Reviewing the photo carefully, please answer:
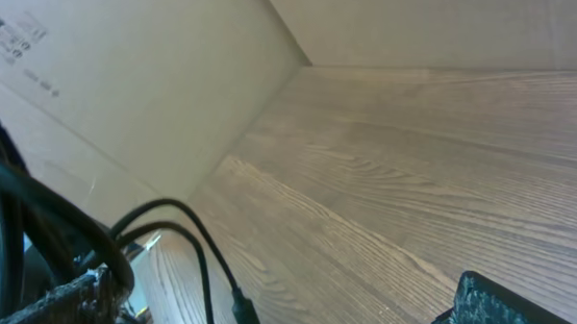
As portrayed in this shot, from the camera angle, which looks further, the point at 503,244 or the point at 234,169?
the point at 234,169

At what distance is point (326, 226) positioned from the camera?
62.6 cm

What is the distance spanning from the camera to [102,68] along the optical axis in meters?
0.836

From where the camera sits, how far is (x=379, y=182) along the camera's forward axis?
61.3cm

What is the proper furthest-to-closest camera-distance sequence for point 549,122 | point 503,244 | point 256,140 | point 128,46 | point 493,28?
point 256,140, point 128,46, point 493,28, point 549,122, point 503,244

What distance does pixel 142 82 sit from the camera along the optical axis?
0.891m

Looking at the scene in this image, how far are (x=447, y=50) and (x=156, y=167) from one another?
2.568 ft

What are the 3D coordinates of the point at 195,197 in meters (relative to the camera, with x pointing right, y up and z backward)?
(-0.277, -0.106, -1.011)

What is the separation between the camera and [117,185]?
909 millimetres

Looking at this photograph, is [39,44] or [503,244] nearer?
[503,244]

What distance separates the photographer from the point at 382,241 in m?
0.535

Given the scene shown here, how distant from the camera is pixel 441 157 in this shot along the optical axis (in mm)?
565

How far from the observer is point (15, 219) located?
0.100 m

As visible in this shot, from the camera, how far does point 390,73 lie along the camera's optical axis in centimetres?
80.0

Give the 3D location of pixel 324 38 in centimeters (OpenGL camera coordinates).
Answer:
(9.8, 33.7, -91.7)

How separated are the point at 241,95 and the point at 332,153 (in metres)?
0.432

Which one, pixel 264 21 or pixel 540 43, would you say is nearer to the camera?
pixel 540 43

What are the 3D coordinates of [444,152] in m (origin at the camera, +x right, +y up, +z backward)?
(0.264, 0.016, -0.566)

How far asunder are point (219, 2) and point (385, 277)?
2.719 ft

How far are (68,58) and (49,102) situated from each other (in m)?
0.112

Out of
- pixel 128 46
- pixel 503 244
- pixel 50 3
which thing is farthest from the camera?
pixel 128 46

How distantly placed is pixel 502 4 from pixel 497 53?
0.097m

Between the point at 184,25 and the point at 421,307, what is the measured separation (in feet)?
2.831
